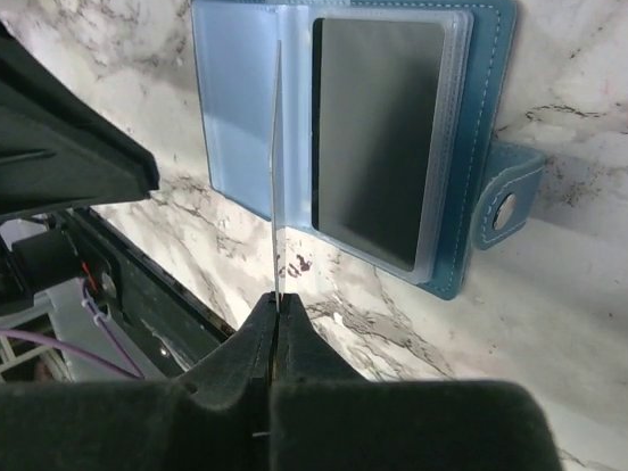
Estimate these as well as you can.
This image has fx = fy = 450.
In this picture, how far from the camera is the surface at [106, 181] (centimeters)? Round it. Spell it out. seventeen centimetres
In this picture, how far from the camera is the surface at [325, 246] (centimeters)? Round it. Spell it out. twenty-two centimetres
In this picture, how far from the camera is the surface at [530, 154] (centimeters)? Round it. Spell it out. thirteen centimetres
